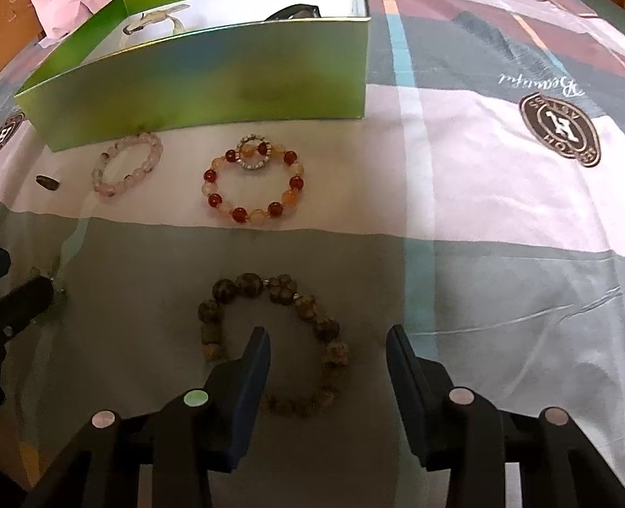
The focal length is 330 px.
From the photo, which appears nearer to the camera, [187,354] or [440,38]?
[187,354]

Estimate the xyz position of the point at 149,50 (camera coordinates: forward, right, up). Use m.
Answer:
(0.150, -0.098, 0.118)

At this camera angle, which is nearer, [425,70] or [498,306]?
[498,306]

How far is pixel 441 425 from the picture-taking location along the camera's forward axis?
63 millimetres

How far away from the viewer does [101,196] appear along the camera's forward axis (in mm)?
189

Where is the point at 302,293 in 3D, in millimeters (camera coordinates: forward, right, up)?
(150, -5, -18)

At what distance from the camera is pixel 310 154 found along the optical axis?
7.41 inches

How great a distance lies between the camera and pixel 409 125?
0.20m

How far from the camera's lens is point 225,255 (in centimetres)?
16.2

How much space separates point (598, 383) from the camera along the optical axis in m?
0.11

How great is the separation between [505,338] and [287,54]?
0.18 m

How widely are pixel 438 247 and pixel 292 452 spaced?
0.382 feet

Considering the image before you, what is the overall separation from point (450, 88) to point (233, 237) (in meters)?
0.19

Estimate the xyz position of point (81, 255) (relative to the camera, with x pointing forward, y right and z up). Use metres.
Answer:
(0.169, -0.145, -0.001)

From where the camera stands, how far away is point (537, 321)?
13.3cm

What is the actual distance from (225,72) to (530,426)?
21.2 centimetres

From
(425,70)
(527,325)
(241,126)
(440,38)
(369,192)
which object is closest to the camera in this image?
(527,325)

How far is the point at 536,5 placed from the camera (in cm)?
34.6

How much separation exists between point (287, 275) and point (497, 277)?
0.338ft

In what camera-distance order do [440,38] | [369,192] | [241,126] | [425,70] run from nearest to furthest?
[369,192] < [241,126] < [425,70] < [440,38]

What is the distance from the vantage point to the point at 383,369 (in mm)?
131

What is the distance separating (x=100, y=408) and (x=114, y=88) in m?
0.19

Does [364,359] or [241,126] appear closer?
[364,359]
